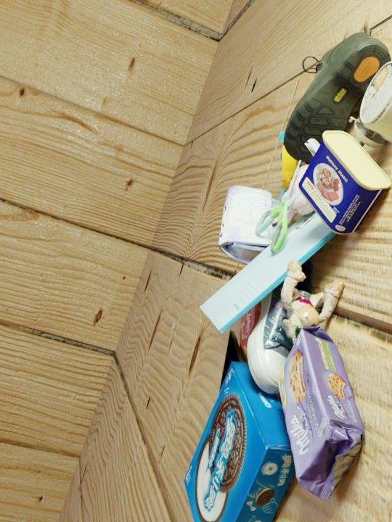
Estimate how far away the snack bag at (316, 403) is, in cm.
80.0
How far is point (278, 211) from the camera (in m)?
1.061
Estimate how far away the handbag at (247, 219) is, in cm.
118.8
